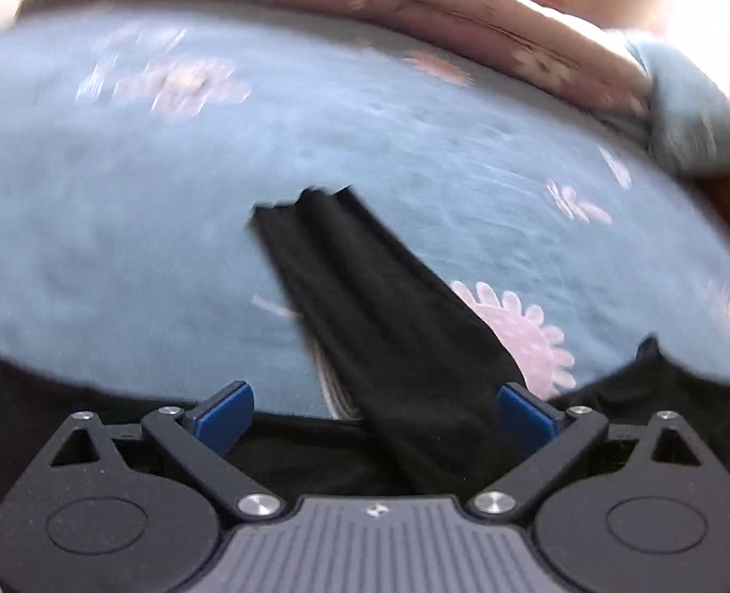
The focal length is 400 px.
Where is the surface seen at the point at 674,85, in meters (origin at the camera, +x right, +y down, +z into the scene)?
(0.880, -0.603, 0.763)

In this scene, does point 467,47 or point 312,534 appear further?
point 467,47

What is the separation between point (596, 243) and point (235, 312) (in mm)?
444

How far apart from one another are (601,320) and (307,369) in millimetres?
309

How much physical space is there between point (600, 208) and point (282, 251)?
18.93 inches

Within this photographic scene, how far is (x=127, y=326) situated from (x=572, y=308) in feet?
1.286

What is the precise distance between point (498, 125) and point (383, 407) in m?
0.533

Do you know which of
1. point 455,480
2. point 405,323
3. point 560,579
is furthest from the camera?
point 405,323

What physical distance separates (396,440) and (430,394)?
0.152 ft

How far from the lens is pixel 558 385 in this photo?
302mm

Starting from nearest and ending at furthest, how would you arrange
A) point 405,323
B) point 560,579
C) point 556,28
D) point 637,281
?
point 560,579
point 405,323
point 637,281
point 556,28

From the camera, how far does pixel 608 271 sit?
1.399 feet

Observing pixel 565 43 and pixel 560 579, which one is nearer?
pixel 560 579

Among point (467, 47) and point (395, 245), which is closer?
point (395, 245)

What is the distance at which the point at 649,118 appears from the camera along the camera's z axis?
2.743ft

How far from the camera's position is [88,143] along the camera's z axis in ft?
1.073

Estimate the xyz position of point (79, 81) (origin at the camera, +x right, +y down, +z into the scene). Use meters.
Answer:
(-0.402, -0.296, 0.392)

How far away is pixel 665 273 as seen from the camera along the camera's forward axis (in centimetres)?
47.6

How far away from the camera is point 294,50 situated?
1.896ft

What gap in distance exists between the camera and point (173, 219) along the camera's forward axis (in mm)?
299

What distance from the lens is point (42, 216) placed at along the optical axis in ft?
0.860

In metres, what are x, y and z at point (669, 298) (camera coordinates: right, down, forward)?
(0.422, 0.004, 0.439)

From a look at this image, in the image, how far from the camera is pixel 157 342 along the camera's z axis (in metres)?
0.235
